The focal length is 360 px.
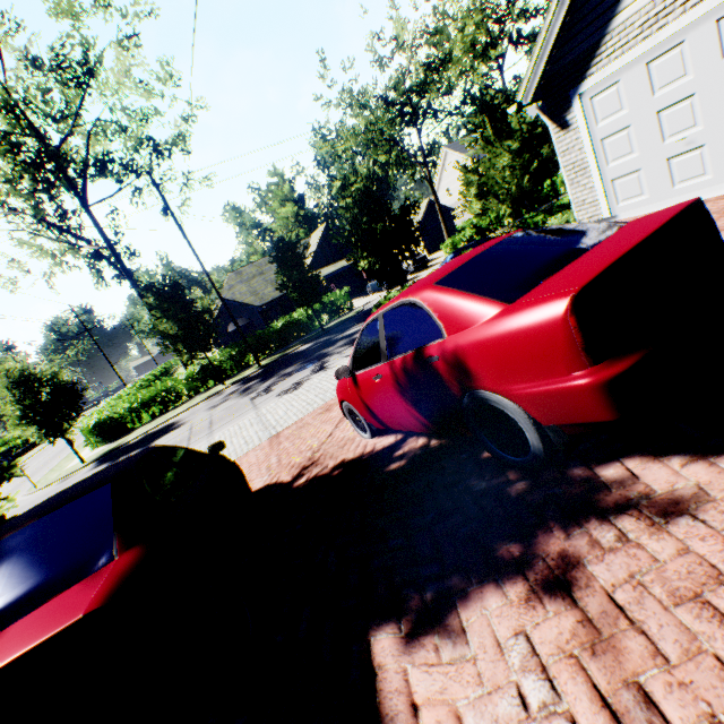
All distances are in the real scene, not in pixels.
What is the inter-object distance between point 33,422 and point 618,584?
79.7 feet

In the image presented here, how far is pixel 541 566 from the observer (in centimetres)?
190

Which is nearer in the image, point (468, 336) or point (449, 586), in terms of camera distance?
point (449, 586)

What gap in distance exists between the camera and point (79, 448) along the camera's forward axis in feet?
84.0

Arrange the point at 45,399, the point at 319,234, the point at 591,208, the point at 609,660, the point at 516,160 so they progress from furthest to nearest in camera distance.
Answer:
the point at 319,234 → the point at 45,399 → the point at 516,160 → the point at 591,208 → the point at 609,660

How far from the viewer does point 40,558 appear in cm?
209

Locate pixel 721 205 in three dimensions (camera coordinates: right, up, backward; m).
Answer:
(6.81, 2.97, -6.87)

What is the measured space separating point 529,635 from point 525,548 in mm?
481

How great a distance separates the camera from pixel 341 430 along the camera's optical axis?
6.86m

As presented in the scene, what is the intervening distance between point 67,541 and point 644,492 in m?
3.29

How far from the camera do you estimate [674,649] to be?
4.32ft

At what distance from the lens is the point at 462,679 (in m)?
1.64

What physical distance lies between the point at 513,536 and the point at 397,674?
0.96 meters

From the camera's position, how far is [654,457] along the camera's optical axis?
83.1 inches

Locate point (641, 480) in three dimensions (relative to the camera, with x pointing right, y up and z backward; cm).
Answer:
(156, -66, -201)

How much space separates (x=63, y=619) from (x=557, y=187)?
4345 centimetres

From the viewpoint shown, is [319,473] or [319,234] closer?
[319,473]

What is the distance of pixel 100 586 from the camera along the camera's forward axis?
1.77m

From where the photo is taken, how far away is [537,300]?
2.06 metres

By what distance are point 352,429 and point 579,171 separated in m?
8.47

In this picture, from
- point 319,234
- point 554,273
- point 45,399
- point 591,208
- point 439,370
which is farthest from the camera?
point 319,234

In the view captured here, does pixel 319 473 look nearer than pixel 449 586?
No

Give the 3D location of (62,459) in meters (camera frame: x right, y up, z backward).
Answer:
(-20.04, -6.56, -24.25)
